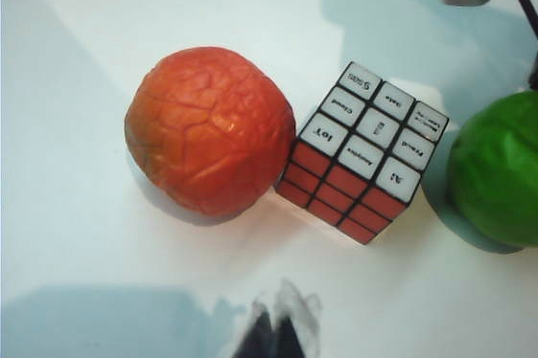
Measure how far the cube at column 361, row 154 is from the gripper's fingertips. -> 0.109 metres
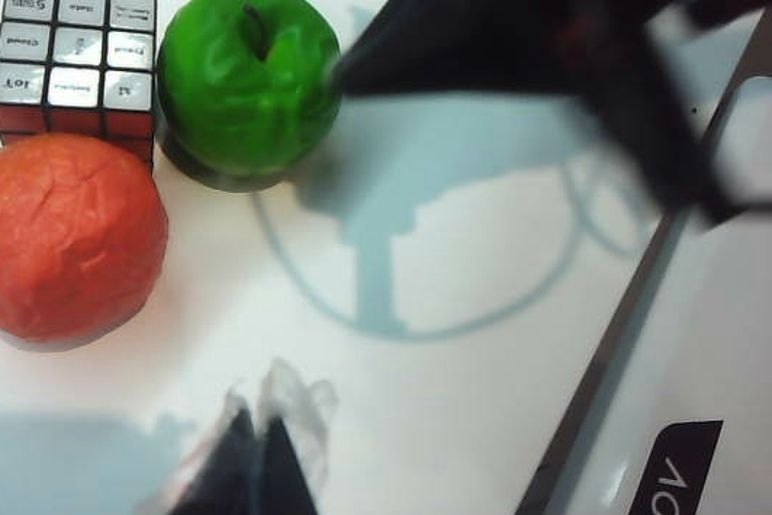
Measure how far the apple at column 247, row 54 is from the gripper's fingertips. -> 0.181 metres
